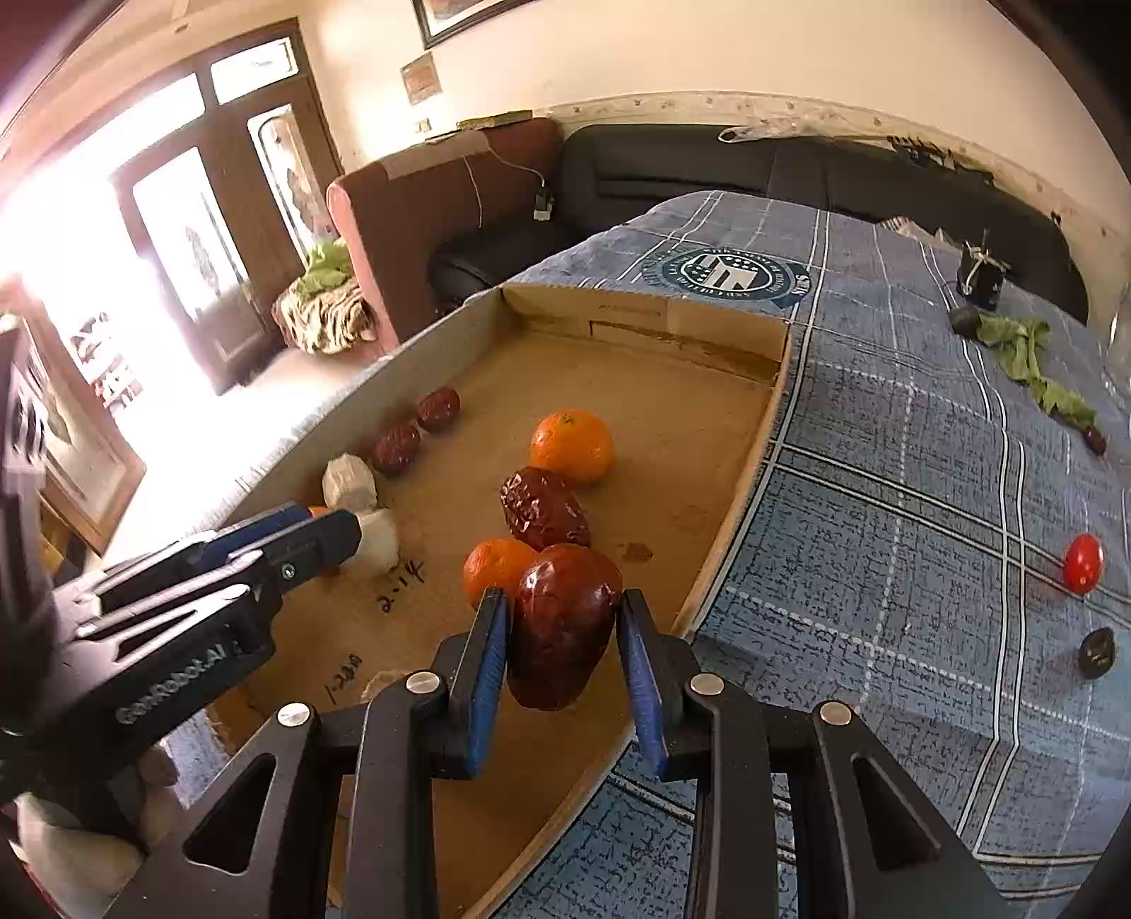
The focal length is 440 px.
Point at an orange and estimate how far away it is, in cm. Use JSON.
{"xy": [495, 570], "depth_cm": 14.4}
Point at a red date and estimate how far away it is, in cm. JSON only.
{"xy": [563, 623], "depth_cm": 10.6}
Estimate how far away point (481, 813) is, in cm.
11.2
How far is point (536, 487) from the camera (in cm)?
16.8
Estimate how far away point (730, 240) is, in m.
0.390
